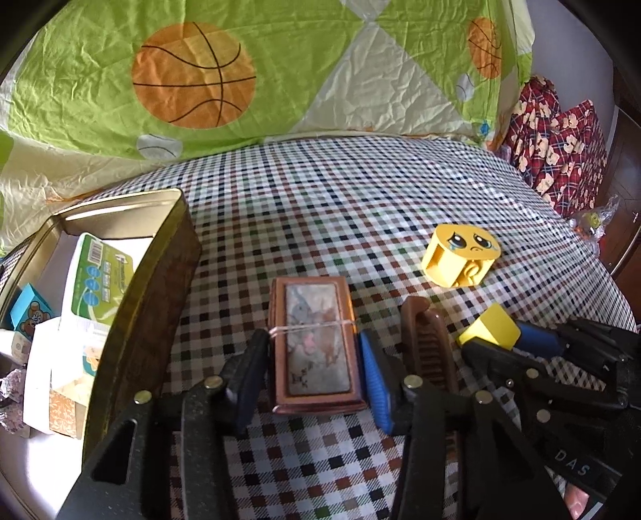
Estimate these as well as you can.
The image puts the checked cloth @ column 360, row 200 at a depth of 0.229 m.
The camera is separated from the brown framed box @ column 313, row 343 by 0.108 m.
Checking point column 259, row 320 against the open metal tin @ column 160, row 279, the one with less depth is the open metal tin @ column 160, row 279.
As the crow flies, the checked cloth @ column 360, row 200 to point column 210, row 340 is 0.182 m.
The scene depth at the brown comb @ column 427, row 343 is 0.120 m.
